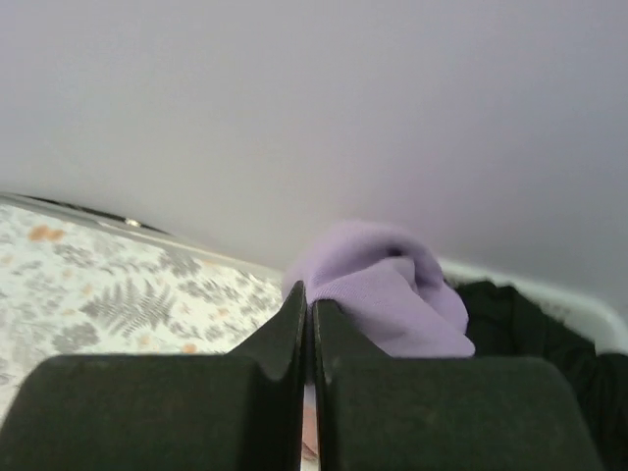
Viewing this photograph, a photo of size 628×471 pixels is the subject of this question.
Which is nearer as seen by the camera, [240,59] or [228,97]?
[240,59]

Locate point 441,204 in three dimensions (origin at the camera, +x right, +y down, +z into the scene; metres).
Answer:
(0.126, -0.035, 0.384)

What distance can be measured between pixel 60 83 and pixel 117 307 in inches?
12.93

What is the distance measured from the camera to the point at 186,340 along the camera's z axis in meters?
0.556

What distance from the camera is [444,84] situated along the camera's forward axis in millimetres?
281

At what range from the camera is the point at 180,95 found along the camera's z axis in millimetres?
390

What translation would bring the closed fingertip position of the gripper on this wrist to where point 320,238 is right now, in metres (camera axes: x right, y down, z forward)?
(0.009, -0.020, 0.353)

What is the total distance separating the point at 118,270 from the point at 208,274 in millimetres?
162

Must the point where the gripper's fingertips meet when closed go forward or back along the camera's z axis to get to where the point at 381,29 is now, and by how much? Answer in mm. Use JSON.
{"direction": "forward", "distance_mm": 116}

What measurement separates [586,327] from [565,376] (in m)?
0.101

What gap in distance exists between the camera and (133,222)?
70.3cm

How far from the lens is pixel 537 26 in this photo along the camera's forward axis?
9.05 inches

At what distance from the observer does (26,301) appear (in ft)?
2.062

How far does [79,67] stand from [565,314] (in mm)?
592

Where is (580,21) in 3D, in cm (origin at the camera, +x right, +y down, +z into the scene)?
(15.4, -12.6, 22.0)

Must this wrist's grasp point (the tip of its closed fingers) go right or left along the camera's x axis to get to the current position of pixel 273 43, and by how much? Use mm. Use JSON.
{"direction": "left", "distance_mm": 31}

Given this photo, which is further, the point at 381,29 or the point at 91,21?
the point at 91,21

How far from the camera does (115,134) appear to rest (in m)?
0.491

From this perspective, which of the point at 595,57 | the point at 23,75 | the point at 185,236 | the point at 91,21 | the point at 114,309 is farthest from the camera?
the point at 185,236

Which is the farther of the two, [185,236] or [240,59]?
[185,236]

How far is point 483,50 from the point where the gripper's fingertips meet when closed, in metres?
0.210

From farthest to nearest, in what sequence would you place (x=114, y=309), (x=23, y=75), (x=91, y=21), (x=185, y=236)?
(x=185, y=236) > (x=114, y=309) > (x=23, y=75) > (x=91, y=21)

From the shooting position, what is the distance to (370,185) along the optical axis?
398mm

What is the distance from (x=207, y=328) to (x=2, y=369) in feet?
1.019

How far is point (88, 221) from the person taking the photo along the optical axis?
0.720 meters

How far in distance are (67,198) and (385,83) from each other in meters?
0.689

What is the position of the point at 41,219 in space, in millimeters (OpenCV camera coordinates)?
(-527, -40, 738)
